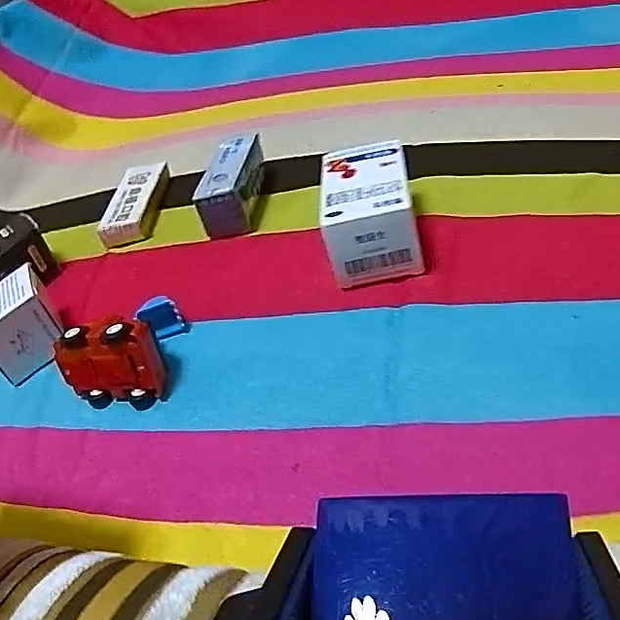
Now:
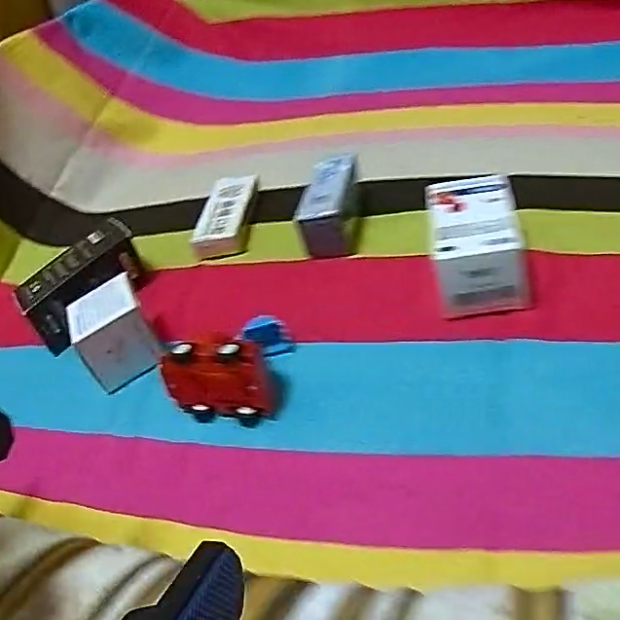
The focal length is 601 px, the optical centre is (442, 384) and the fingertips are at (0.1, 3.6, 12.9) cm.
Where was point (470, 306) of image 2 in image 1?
[364, 273]
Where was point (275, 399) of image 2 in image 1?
[167, 379]
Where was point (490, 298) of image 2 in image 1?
[383, 264]
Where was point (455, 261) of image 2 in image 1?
[342, 226]
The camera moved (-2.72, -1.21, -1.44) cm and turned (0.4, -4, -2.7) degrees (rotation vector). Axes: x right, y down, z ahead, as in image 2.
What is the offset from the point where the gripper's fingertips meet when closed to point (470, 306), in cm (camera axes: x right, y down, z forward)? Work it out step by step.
Same point in image 1: (364, 273)
Lens distortion: small
Corrected for the turn = (364, 273) rotated by (-0.4, 4, 2.7) degrees = (412, 275)
Disparity in x = 412 - 470 = -58 px
Pixels from centre = 412 - 442 = -30 px
Depth = (focal length × move right - pixels from centre × move ahead) / disparity = (601 × (-2.72) - (-30) × (-1.44)) / (-58) = (-1634.72 - 43.2) / (-58) = -1677.92 / (-58) = 28.9 cm
Right of the camera = (x - centre x) × depth / focal length = (470 - 442) × 28.9 / 601 = 1.3 cm
Down from the camera = (y - centre y) × depth / focal length = (306 - 384) × 28.9 / 601 = -3.8 cm
From the fingertips = (right, down, depth) - fingertips = (1.3, -3.8, 28.9) - (0.1, 3.6, 12.9) = (1.2, -7.4, 16.0) cm
Between the fingers? no
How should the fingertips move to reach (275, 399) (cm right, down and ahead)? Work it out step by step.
Same point in image 1: (167, 379)
Lens distortion: too large to triangulate
Depth by eye ≈ 27.4 cm
Right of the camera ≈ -7.8 cm
Down from the camera ≈ 0.7 cm
From the fingertips = (right, down, depth) - fingertips = (-7.8, 0.7, 27.4) - (0.1, 3.6, 12.9) = (-7.9, -2.9, 14.5) cm
Between the fingers? no
